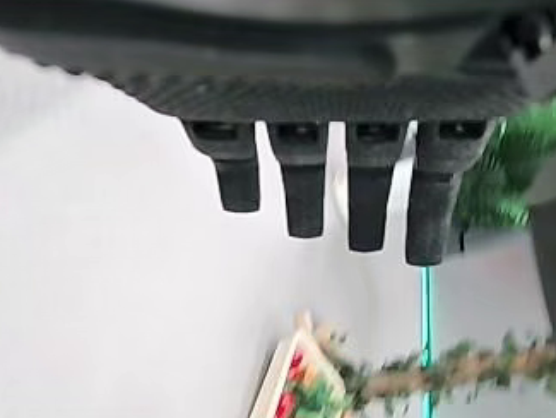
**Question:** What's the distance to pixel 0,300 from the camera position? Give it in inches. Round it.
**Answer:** 28 in

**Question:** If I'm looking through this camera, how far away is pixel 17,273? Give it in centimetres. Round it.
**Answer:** 74 cm

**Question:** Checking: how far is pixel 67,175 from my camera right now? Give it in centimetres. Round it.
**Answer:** 88 cm

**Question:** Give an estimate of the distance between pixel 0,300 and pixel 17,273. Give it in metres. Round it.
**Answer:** 0.05 m

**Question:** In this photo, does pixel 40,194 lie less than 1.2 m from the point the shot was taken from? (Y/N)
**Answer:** Y

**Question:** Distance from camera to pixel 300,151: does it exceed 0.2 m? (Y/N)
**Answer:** N

